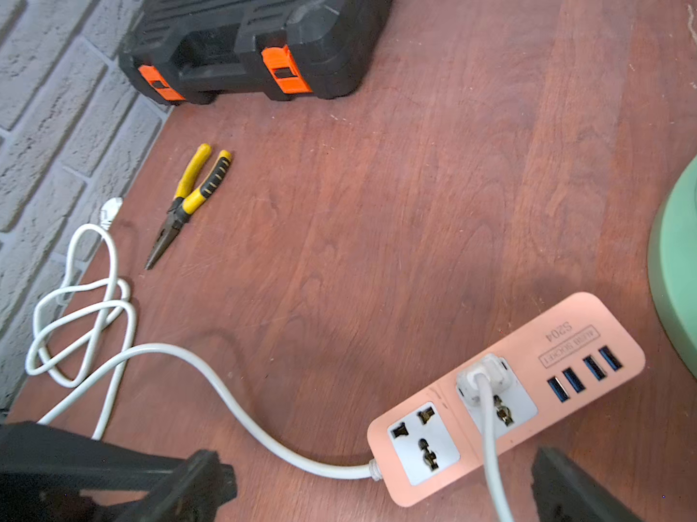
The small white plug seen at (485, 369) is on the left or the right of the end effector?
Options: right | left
right

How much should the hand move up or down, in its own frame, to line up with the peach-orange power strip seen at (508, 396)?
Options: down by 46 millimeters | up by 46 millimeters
down by 46 millimeters

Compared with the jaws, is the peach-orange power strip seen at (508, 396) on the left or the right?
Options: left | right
right

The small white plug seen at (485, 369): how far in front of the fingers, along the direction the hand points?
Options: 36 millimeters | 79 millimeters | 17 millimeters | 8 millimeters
79 millimeters

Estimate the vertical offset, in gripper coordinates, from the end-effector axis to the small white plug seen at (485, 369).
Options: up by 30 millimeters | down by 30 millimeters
down by 30 millimeters

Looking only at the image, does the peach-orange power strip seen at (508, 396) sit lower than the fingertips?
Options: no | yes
no

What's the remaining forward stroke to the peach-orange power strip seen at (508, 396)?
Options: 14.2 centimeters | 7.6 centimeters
7.6 centimeters

